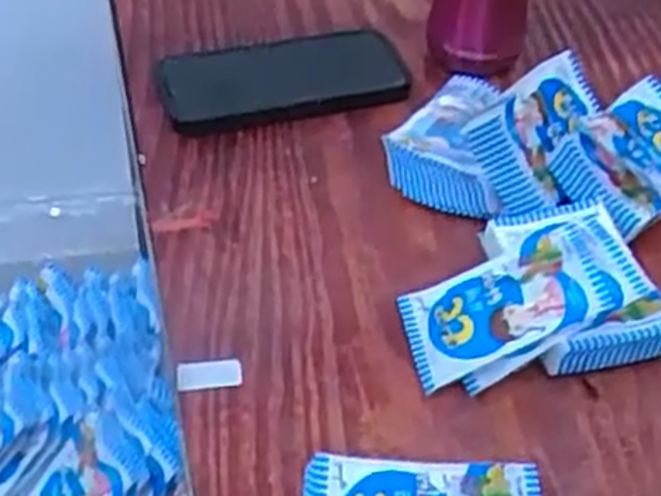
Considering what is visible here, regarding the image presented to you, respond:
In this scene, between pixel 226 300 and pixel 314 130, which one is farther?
pixel 314 130

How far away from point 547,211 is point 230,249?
7.40 inches

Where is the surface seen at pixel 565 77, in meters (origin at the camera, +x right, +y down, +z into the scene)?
(0.148, -0.108, 0.646)

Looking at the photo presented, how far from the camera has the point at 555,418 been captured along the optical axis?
505mm

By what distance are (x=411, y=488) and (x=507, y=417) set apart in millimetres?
67

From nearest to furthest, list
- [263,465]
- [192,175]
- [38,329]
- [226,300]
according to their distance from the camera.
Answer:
[263,465], [226,300], [192,175], [38,329]

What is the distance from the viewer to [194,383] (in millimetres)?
523

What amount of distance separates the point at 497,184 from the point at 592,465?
19.5cm

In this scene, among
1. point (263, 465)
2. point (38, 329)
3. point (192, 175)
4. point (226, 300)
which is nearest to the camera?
point (263, 465)

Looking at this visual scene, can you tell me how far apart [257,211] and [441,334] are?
15.4 centimetres

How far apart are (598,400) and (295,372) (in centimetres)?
15.6

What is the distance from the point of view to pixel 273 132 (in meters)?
0.679

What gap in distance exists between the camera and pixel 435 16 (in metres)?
0.754

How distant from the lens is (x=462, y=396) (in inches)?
20.45

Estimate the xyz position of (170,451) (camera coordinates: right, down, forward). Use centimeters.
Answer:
(-10.5, 13.3, 67.1)

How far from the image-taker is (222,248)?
0.601 metres

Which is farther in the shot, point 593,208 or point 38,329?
point 38,329

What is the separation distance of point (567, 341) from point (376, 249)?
13.2 centimetres

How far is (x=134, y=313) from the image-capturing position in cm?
76.0

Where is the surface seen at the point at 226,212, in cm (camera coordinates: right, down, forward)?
(-6.3, -2.1, 62.7)

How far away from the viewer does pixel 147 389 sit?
27.35 inches

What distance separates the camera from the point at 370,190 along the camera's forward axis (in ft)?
2.069

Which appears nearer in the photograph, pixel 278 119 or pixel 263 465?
pixel 263 465
